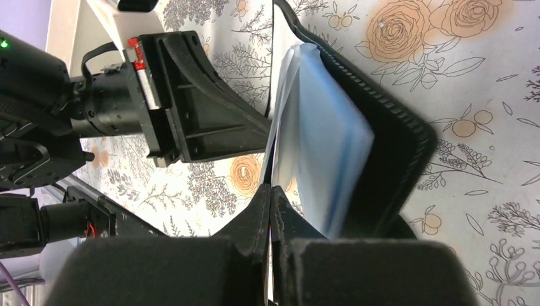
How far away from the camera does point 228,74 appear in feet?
0.92

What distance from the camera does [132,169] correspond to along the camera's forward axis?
403mm

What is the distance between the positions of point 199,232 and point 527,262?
27.8 cm

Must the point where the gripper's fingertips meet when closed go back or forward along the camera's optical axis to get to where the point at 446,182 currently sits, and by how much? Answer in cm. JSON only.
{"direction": "forward", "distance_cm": 2.0}

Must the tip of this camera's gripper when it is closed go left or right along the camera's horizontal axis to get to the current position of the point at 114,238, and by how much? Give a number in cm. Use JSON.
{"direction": "left", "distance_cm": 1.9}

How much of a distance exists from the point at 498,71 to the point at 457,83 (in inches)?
0.77

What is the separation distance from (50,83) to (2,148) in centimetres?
8.2

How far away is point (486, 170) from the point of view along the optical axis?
15.7cm

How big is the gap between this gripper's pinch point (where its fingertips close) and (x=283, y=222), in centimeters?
5.8

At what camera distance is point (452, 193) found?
0.549 feet

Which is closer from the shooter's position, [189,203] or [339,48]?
[339,48]

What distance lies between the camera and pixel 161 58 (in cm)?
19.5

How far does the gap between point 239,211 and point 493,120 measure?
0.21 m

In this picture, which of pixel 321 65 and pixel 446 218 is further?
pixel 446 218

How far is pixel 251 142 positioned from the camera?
22.8 cm

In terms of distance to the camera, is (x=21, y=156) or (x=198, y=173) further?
(x=198, y=173)

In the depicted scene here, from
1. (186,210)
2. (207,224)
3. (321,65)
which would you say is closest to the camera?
(321,65)

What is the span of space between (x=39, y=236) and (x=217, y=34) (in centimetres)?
41.2

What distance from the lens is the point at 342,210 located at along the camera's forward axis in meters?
0.14

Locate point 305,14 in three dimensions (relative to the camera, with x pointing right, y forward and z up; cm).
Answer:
(2.7, 22.5, 11.6)

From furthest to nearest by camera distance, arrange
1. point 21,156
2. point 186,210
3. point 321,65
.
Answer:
point 186,210 > point 21,156 > point 321,65

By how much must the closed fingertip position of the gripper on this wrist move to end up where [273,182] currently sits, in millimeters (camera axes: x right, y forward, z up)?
(1, -2, 5)

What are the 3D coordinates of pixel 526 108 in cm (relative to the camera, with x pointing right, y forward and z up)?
(13.7, 14.6, 2.6)

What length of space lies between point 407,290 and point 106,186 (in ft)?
1.71

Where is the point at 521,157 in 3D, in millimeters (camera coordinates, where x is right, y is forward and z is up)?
(135, 148, -1)

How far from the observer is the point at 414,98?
7.03 inches

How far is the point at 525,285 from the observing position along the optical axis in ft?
0.49
